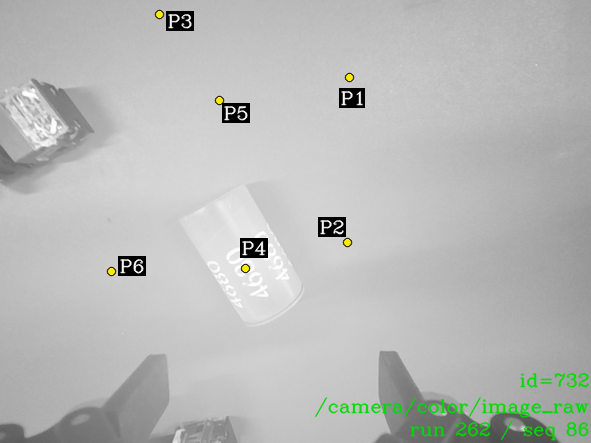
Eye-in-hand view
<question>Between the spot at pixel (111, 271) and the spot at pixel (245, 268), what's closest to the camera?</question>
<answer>The nearer one is the spot at pixel (245, 268).</answer>
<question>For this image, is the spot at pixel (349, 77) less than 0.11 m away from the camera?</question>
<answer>No</answer>
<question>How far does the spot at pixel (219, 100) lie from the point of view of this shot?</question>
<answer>It's 0.230 m away.</answer>
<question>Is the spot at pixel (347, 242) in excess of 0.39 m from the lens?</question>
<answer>No</answer>
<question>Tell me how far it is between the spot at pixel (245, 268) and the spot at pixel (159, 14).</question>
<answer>About 0.165 m, straight-line.</answer>
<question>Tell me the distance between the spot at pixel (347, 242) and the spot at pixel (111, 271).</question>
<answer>My estimate is 0.170 m.</answer>
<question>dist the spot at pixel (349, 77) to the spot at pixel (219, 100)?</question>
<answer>0.085 m or so.</answer>
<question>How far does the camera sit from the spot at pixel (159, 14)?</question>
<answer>I'd say 0.218 m.</answer>
